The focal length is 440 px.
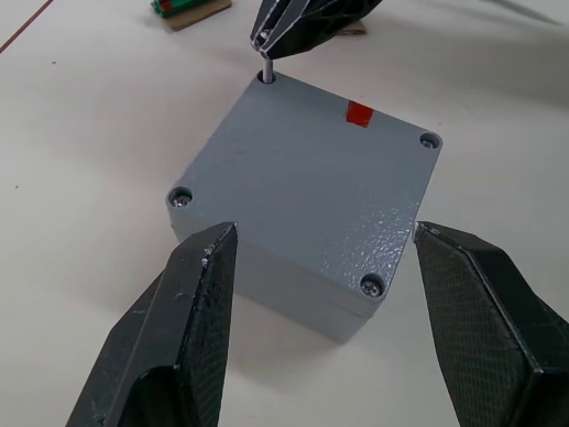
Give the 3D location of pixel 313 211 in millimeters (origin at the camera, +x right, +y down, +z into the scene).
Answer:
(9, -1, 140)

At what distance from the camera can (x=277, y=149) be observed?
15.1 cm

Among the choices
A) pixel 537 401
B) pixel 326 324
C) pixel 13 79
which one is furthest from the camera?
pixel 13 79

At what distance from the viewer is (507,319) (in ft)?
0.205

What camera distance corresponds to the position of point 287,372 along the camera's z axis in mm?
169

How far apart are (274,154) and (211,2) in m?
0.166

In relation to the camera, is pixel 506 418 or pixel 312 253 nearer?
pixel 506 418

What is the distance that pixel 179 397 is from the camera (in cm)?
5.8

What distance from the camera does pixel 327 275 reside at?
0.130 m

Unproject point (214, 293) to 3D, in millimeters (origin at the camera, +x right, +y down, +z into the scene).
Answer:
(-12, 14, 74)

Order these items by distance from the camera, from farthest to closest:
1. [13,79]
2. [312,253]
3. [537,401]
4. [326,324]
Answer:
[13,79] → [326,324] → [312,253] → [537,401]

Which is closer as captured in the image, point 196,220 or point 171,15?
point 196,220

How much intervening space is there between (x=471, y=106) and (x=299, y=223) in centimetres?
15.6

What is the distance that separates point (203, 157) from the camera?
0.148 meters

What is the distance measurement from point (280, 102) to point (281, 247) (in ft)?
0.188

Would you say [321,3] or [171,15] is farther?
[171,15]

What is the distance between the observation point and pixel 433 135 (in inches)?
6.25

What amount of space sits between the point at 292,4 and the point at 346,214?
0.250ft

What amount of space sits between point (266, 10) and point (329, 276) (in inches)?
3.88

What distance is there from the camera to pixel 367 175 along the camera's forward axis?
5.83 inches

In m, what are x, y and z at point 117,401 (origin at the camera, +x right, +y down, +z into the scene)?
(-0.021, 0.023, 0.054)

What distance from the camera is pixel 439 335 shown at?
3.40 inches

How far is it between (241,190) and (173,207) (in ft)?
0.074
